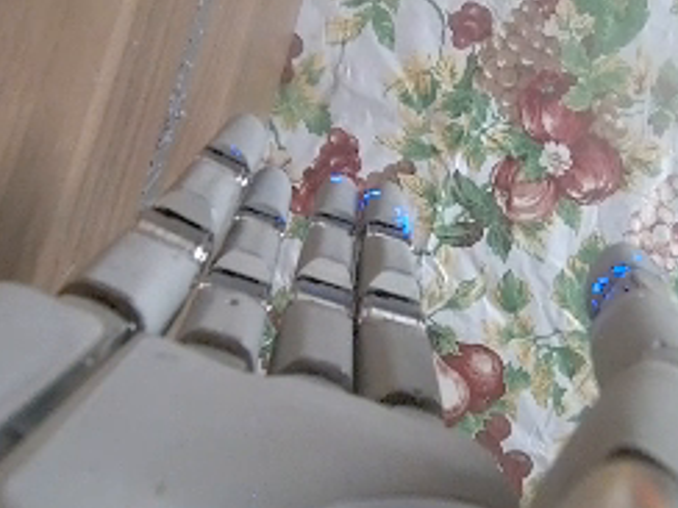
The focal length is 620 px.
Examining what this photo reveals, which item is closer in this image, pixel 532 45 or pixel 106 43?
pixel 106 43

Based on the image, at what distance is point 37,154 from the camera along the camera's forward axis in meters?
0.205

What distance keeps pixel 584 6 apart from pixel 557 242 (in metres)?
0.212

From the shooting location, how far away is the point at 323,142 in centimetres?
57.5

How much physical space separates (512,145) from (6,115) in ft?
1.534

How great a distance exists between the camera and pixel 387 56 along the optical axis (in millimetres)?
573

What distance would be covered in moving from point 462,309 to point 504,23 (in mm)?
254

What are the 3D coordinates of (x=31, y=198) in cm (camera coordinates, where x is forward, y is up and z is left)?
(21.0, 1.7, 9.7)

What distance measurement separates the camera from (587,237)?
0.569 metres

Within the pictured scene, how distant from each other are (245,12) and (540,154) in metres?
0.309

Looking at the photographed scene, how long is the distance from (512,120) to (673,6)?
19.1 cm

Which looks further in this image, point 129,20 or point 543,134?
point 543,134

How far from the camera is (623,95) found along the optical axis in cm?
56.6

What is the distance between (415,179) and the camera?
57.2 centimetres

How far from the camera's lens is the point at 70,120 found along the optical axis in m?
0.220

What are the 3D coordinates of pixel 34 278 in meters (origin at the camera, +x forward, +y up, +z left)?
(0.227, -0.007, 0.103)

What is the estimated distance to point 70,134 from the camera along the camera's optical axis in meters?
0.223

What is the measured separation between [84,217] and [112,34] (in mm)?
66

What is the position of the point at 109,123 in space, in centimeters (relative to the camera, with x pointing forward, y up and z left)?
(25.0, 4.8, 8.7)

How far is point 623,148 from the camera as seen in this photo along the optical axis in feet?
1.859
